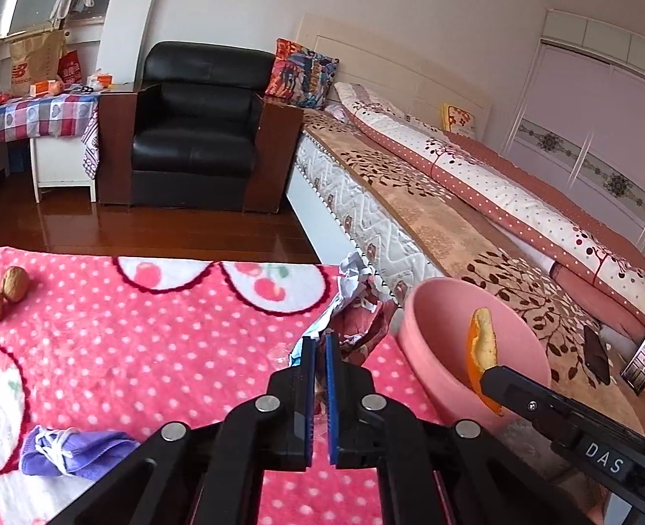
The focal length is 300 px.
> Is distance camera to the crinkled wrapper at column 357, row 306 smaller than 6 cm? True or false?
false
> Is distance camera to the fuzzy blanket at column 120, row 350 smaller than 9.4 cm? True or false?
false
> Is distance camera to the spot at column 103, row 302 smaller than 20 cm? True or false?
false
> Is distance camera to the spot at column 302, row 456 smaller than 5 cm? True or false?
false
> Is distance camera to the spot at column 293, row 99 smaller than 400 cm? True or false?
true
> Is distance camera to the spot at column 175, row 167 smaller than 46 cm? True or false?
false
